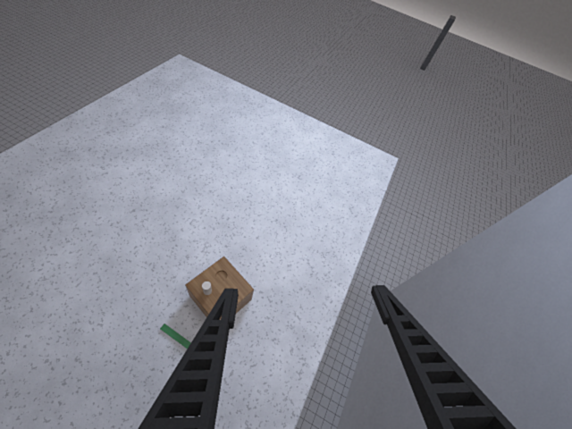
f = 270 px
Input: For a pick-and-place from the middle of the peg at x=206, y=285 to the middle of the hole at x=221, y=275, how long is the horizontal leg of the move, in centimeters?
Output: 3.0
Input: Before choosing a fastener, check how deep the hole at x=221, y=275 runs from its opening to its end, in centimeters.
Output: 0.4
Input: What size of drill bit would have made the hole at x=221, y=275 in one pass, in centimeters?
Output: 1.8
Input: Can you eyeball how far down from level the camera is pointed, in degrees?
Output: 55
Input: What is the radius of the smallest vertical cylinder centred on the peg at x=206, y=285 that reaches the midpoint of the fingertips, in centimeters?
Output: 11.5
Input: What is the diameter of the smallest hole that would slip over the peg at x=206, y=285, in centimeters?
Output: 1.2
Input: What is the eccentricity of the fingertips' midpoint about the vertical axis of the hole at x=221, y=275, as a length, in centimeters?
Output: 12.4
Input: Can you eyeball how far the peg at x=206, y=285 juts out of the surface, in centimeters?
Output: 2.6
